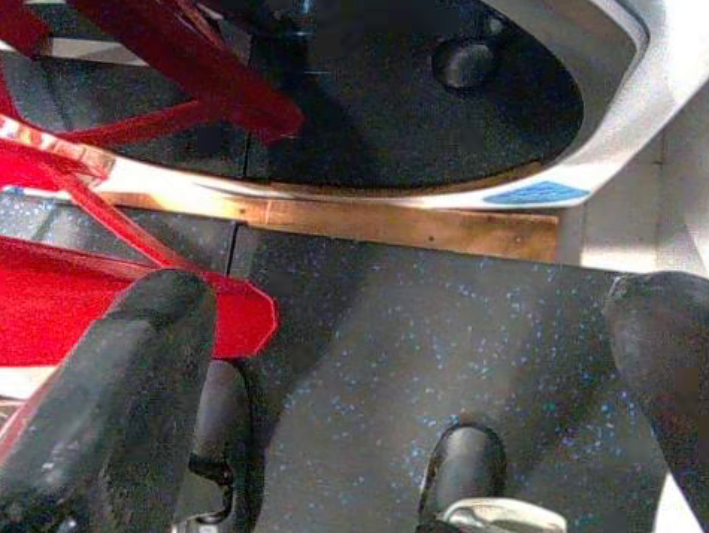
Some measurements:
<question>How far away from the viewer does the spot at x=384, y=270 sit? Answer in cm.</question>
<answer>approximately 63 cm</answer>
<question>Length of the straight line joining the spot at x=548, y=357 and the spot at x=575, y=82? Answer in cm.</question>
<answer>approximately 37 cm</answer>
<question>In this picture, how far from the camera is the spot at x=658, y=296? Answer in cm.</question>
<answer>approximately 9 cm</answer>
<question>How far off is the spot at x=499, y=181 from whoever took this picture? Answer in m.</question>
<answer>approximately 0.51 m</answer>
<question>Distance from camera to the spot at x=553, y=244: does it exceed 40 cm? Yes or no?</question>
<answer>yes</answer>
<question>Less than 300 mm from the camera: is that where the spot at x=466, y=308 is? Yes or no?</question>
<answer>no</answer>
